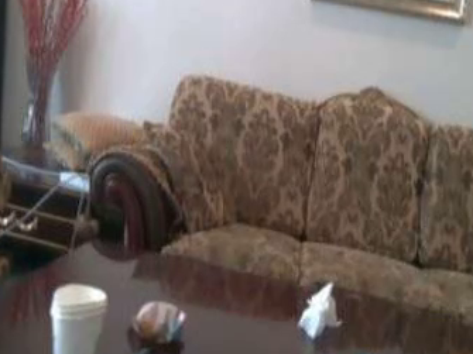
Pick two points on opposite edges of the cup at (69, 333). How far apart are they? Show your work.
True span ≈ 6.6 cm
Opposite edges: (51, 333), (100, 333)
Span in pixels = 100 − 51 = 49 px
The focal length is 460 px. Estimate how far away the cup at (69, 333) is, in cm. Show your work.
Depth = focal length × true span ÷ span in pixels = 460 × 6.6 ÷ 49 = 62.0 cm
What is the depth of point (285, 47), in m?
2.491
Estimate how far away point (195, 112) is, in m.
2.285
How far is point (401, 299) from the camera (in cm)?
158.5
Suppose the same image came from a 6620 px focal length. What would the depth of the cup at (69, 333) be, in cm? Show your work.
Depth = focal length × true span ÷ span in pixels = 6620 × 6.6 ÷ 49 = 891.7 cm
